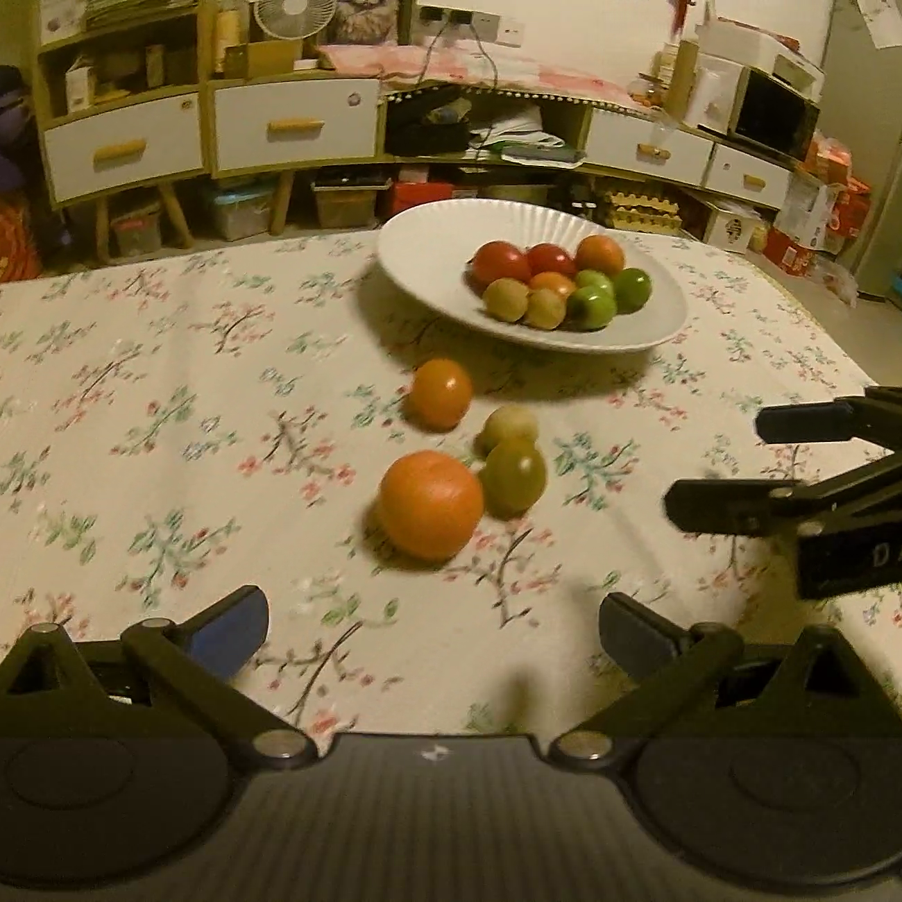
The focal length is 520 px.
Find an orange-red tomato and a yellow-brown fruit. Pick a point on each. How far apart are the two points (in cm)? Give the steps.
Orange-red tomato: at (440, 393), depth ≈ 24.4 cm
Yellow-brown fruit: at (507, 425), depth ≈ 23.5 cm
Difference in the image plane ≈ 3.5 cm
Depth difference = 24.4 − 23.5 = 0.9 cm
Total distance = √(difference in the image plane² + depth difference²) = √(3.5² + 0.9²) = 3.6 cm
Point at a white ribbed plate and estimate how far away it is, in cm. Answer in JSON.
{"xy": [436, 239], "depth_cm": 34.2}
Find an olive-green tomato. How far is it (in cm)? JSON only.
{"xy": [514, 476], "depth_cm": 21.6}
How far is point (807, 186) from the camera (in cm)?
125.5
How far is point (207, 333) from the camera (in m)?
0.285
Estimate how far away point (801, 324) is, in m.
0.401
